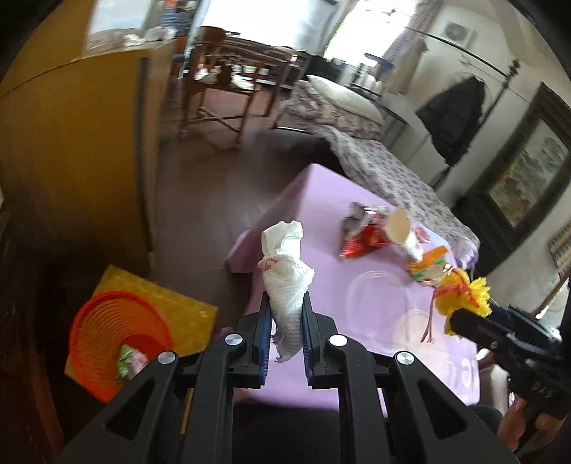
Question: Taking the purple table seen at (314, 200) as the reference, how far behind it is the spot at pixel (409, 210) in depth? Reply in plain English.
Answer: About 0.536 m further away.

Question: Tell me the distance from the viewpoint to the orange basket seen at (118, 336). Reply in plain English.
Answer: Roughly 0.356 m.

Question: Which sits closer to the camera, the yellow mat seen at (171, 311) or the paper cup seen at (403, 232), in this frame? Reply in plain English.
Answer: Looks like the paper cup.

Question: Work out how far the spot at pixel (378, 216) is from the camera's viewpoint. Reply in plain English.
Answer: Depth: 0.382 m.

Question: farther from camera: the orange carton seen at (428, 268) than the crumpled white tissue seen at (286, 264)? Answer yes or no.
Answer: yes

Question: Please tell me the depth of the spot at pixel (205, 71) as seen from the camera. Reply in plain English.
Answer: 1.003 m or so.

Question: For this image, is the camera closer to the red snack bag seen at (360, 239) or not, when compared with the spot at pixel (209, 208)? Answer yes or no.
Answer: yes

